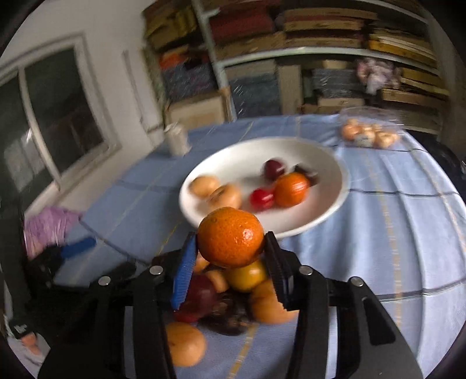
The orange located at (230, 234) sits 10.6 cm from the camera.
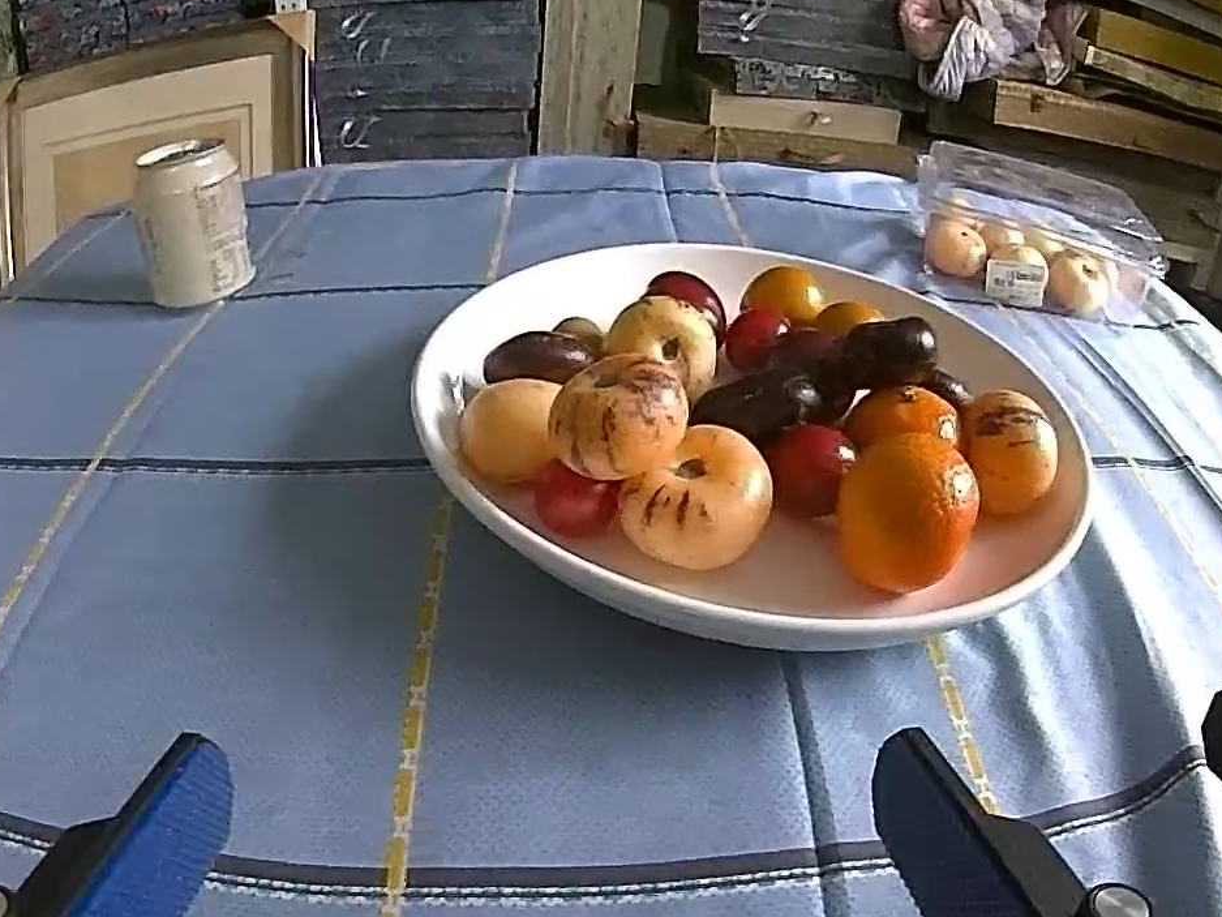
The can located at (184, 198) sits 37.3 cm from the camera.
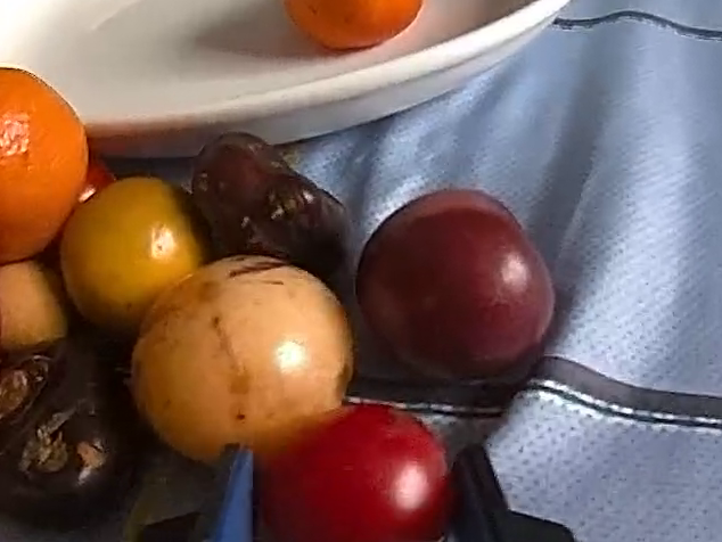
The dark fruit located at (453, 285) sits 12.9 cm from the camera.
